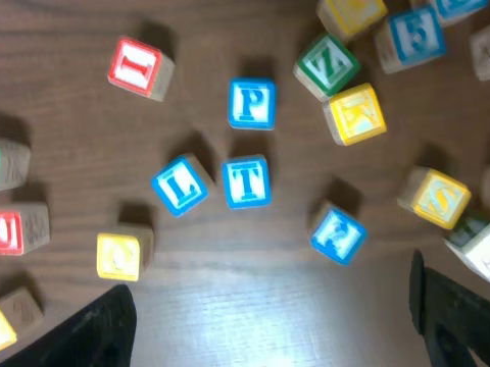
Need the left-right offset of the blue-faced cube at pixel <247, 181> wrt the fingertips. Use inches. -> left by 0.5 inches
How far must you still advance to be level with the yellow-faced cube at pixel <435, 195>? Use inches. -> approximately 5.1 inches
Estimate how much forward motion is left before the fingertips come level with the blue-faced cube at pixel <247, 181>. Use inches. -> approximately 5.2 inches
Does the end effector need a leftward or rightward shift to align with the yellow-faced cube at pixel <435, 195>? -> right
